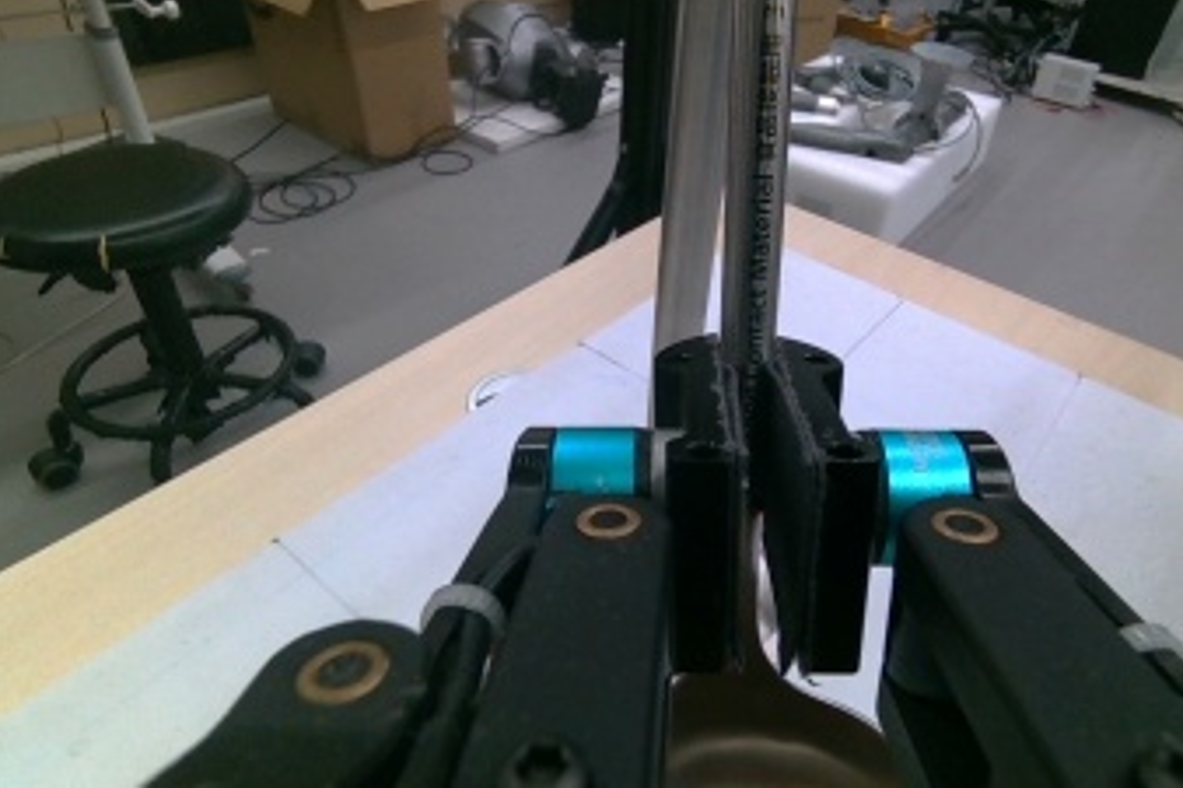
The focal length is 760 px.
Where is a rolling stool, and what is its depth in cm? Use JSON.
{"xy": [131, 208], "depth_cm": 94.6}
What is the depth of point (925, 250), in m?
1.96
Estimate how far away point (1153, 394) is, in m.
0.50
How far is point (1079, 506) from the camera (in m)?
0.40
